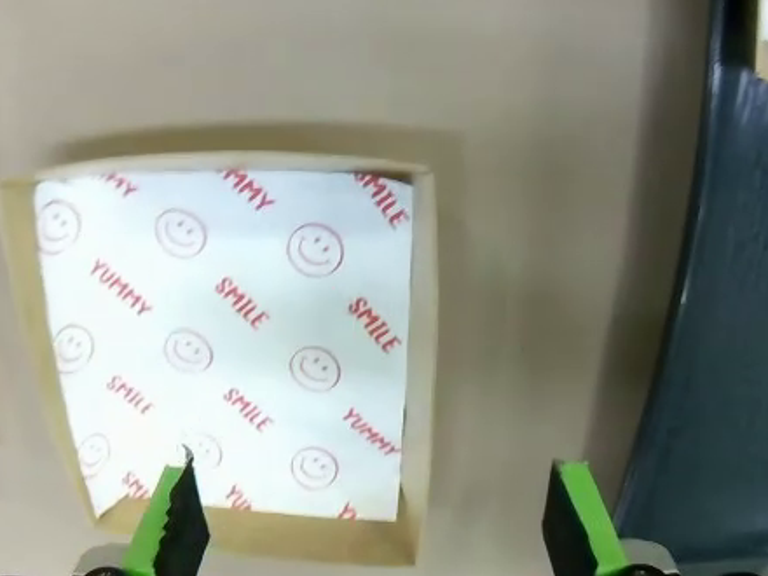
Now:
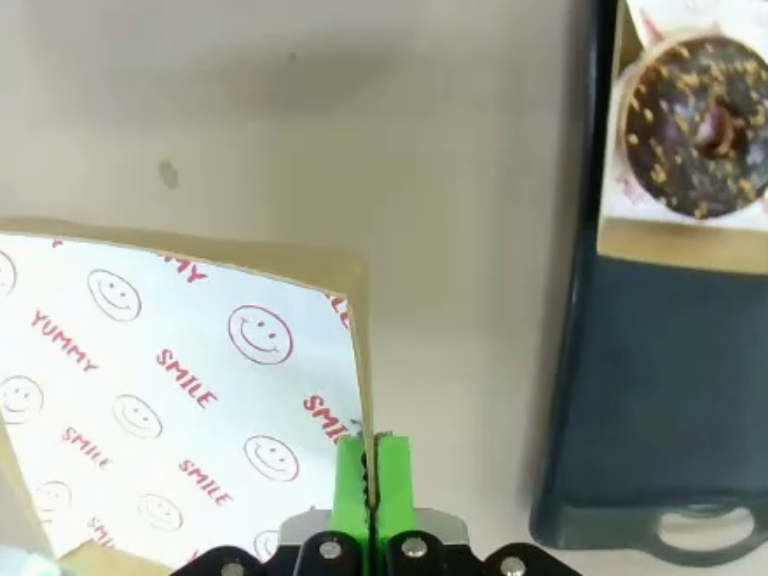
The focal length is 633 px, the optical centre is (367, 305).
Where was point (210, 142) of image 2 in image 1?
out of view
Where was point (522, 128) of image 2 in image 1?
out of view
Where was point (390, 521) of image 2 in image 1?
on the gripper
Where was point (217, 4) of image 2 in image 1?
out of view
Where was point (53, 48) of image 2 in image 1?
out of view
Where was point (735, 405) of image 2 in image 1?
out of view
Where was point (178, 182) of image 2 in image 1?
out of view
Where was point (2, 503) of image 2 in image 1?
out of view
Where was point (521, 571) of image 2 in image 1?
on the gripper
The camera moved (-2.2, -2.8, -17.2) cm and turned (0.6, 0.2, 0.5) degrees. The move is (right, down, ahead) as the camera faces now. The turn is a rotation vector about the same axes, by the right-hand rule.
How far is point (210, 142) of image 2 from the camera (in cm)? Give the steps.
In image 1: out of view, so can't triangulate
Depth by eye ≈ 33.1 cm
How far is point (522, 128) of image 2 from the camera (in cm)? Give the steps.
In image 1: out of view, so can't triangulate
Depth by eye ≈ 31.1 cm
